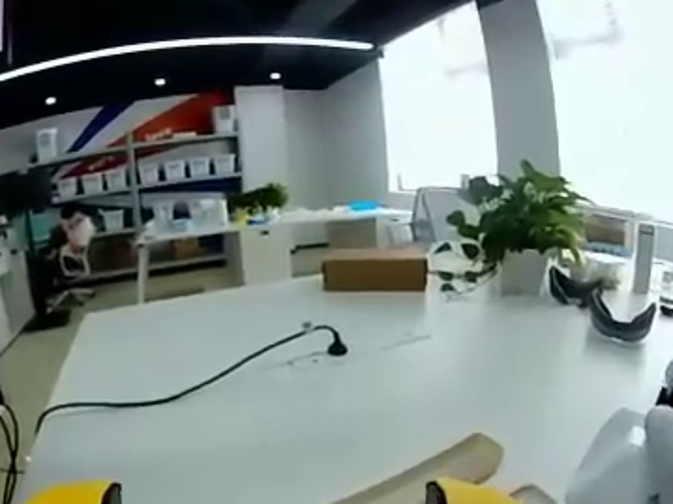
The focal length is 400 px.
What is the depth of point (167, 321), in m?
1.007
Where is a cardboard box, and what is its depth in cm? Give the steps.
Position in the image: (349, 270)
Endpoints: (323, 269), (426, 269)
Apparent span = 426 - 323 = 103 px
Physical span ~ 29.6 cm
Depth = focal length * physical span / apparent span = 400 * 29.6 / 103 = 115.0 cm
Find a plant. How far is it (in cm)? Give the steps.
Position in the image: (267, 197)
Endpoints: (233, 210), (286, 191)
Apparent span = sqrt((286 - 233)**2 + (210 - 191)**2) = 56 px
Physical span ~ 52.9 cm
Depth = focal length * physical span / apparent span = 400 * 52.9 / 56 = 377.9 cm
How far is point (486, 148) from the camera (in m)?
3.231
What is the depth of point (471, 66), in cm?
309.8
